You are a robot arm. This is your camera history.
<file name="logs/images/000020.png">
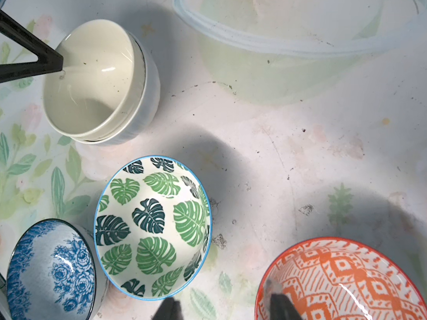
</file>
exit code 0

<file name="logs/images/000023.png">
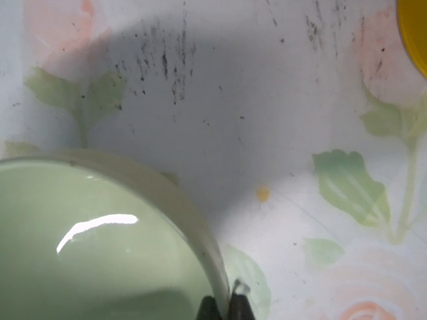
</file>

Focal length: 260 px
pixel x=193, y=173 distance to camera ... 14 cm
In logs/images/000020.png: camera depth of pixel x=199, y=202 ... 28 cm
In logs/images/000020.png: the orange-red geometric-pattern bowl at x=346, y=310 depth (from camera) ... 22 cm
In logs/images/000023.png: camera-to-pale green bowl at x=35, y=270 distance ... 12 cm
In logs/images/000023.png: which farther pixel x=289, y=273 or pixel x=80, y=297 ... Pixel x=289, y=273
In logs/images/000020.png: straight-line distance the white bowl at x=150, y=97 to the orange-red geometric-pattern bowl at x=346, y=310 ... 26 cm
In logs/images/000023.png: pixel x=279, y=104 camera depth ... 13 cm
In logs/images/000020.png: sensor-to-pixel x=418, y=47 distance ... 24 cm
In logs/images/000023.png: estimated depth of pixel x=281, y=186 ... 14 cm
